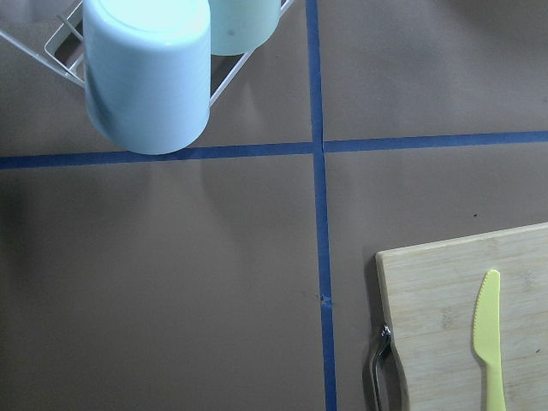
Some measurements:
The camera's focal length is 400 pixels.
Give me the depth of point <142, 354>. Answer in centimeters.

34

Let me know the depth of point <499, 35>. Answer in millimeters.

348

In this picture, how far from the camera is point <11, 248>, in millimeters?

331

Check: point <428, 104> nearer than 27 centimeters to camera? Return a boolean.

False

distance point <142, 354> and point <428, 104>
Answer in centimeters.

33

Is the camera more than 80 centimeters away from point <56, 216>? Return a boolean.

False

